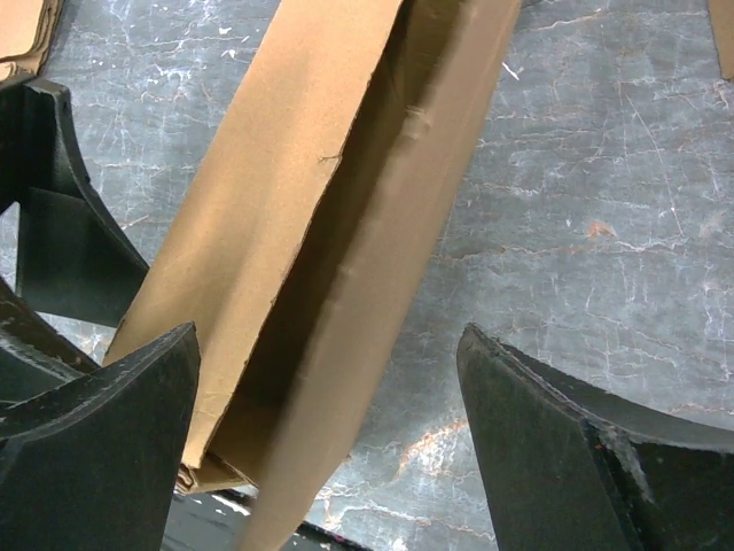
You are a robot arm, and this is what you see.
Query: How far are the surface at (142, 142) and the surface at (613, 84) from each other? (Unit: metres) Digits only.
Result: 0.384
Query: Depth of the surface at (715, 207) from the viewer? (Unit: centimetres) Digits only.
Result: 37.0
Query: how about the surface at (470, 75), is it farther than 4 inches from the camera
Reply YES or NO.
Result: YES
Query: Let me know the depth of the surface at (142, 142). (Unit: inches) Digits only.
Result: 16.3
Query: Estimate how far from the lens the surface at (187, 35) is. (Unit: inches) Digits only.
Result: 17.0
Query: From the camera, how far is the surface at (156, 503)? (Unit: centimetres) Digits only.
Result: 11.0
